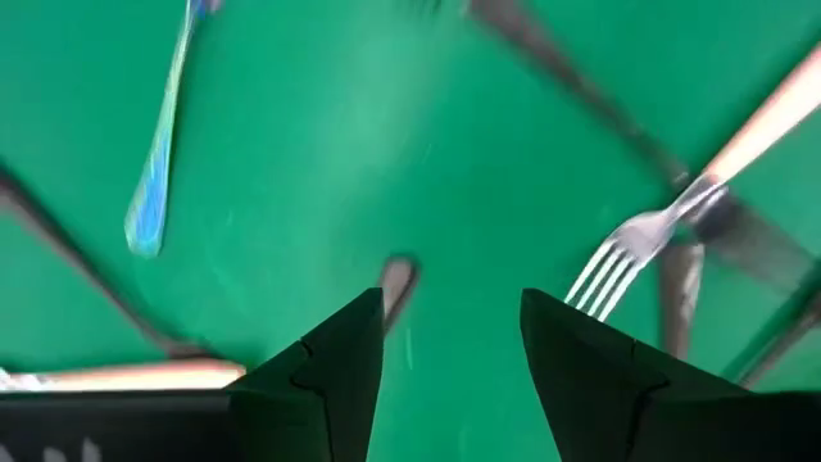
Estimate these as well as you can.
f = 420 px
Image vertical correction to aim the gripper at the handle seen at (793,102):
Up.
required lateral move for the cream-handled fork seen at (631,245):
Right.
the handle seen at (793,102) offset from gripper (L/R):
Right by 6 in.
